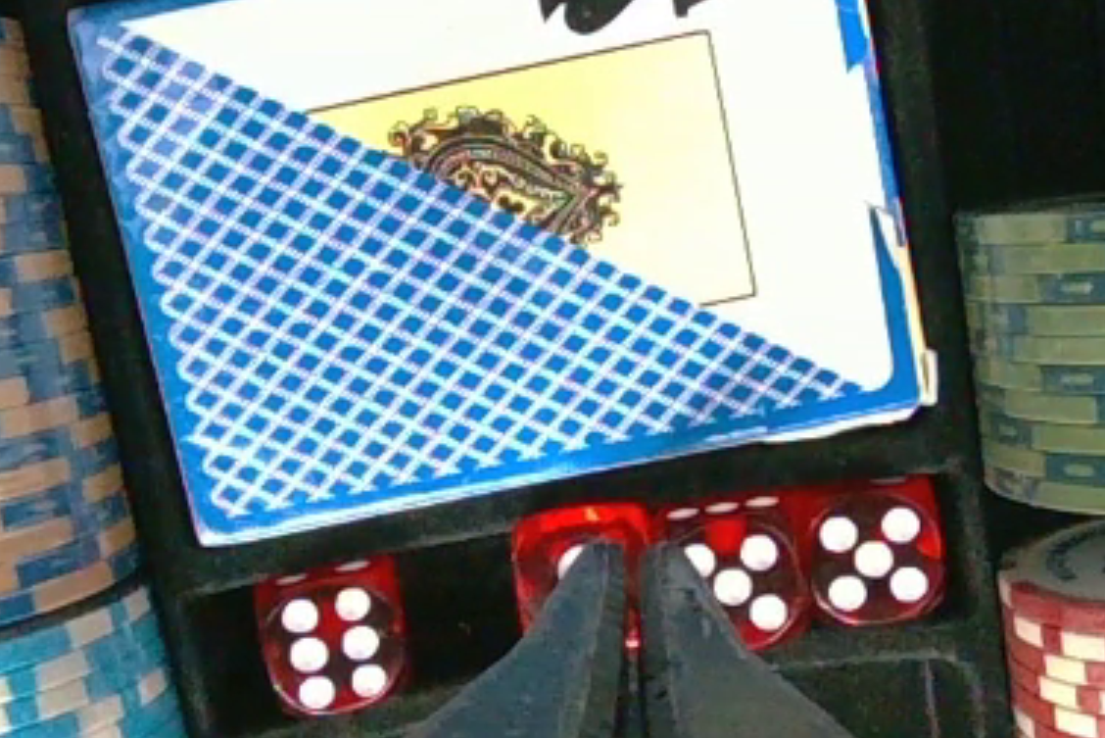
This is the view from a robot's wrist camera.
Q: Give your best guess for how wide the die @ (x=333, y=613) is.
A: About 1.8cm.
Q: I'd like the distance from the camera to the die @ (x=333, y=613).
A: About 15.8cm.
